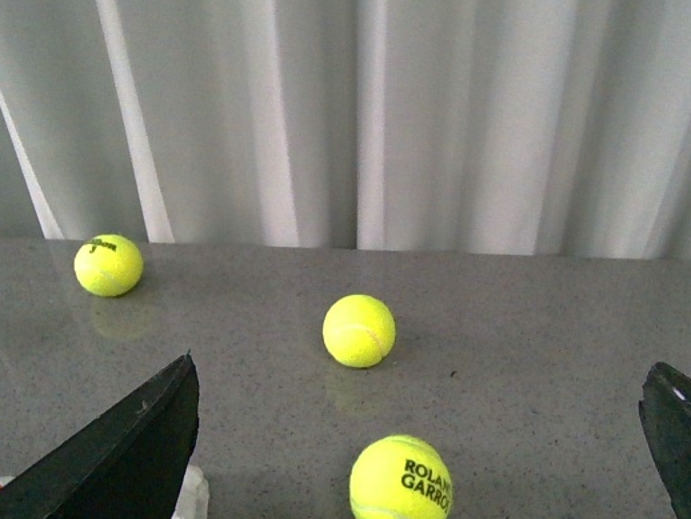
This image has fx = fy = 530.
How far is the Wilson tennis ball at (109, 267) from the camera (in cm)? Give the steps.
Physical size ≈ 6.7 cm
Edges: (94, 237), (122, 292)
Apparent size = sqrt((122 - 94)^2 + (292 - 237)^2) = 62 px
Distance from the camera = focal length * physical size / apparent size = 530 * 6.7 / 62 = 57.3 cm
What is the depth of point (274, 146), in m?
0.64
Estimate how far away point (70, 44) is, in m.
0.61
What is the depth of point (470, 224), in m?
0.71
